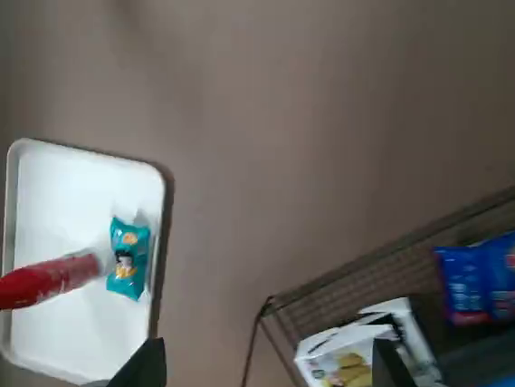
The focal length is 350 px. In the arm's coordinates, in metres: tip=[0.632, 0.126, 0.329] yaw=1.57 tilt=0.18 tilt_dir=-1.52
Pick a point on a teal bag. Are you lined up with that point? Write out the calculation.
Teal bag: at (129, 239)
Going straight down, the gripper lands at: (328, 230)
Gap right in the picture: about -0.273 m
Gap up in the picture: about -0.014 m
Picture right, in the arm's axes = (cos(yaw), sin(yaw)) = (cos(1.57), sin(1.57)) = (0.001, 1.000)
Picture up, in the arm's axes = (-sin(yaw), cos(yaw)) = (-1.000, 0.001)
Move = gap right * picture right + gap up * picture up = -0.273 * (0.001, 1.000) + (-0.014) * (-1.000, 0.001) = (0.014, -0.273) m
Goal = tip + move = (0.632, 0.126) + (0.014, -0.273) = (0.646, -0.147) m
Length of the move = sqrt(0.014^2 + (-0.273)^2) = 0.273 m
Lined up (within 0.02 m)? 0.273 >= 0.02, so no
